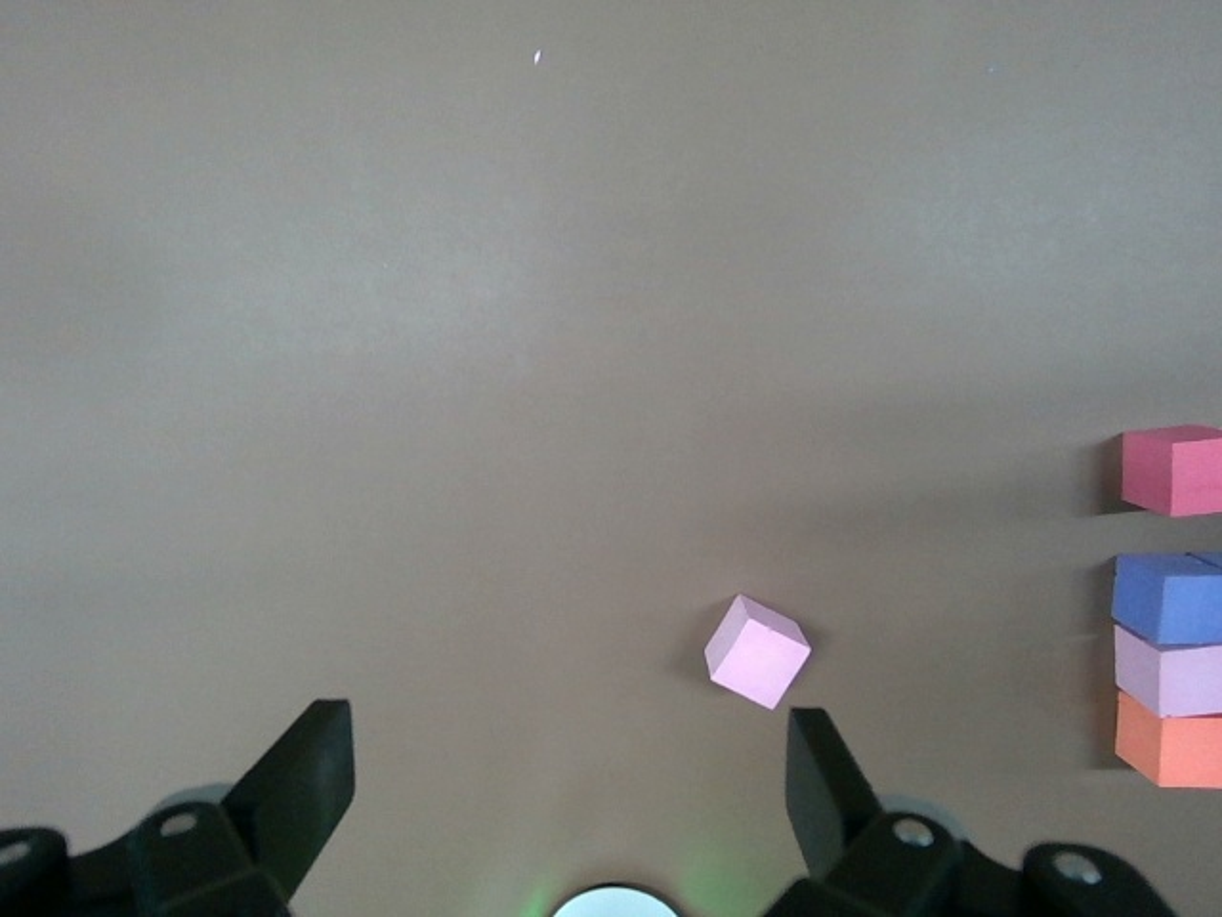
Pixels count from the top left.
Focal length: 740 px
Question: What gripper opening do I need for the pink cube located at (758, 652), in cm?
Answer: approximately 7.9 centimetres

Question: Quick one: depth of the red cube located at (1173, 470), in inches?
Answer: approximately 22.5 inches

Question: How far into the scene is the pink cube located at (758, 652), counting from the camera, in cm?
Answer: approximately 60.6 centimetres

